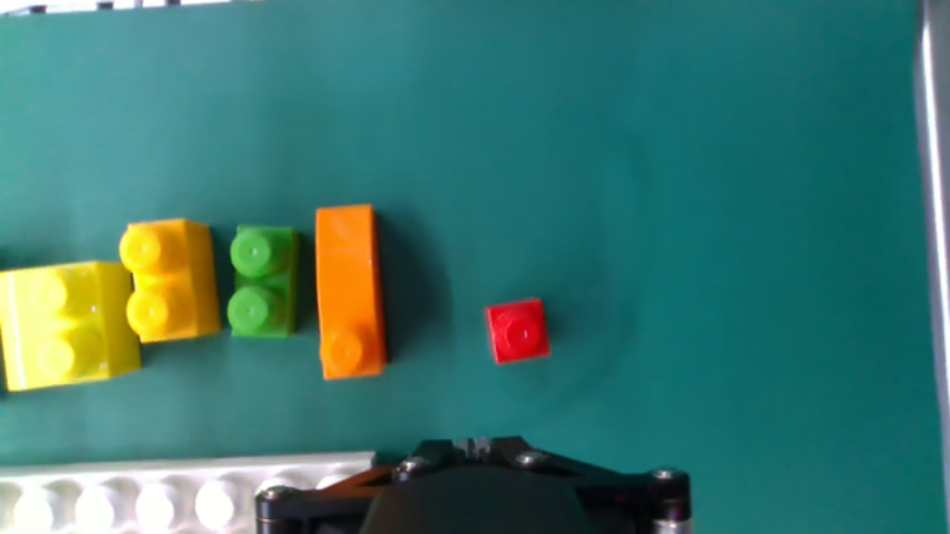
Tell me the width of the green block at (264,245) in the real world.
3.2 centimeters.
Tell me the width of the orange brick at (348,257) in the real world.
3.4 centimeters.
Next: overall length of the orange brick at (348,257).
9.8 centimeters.
Report the longest visible dimension of the green block at (264,245).
6.0 centimeters.
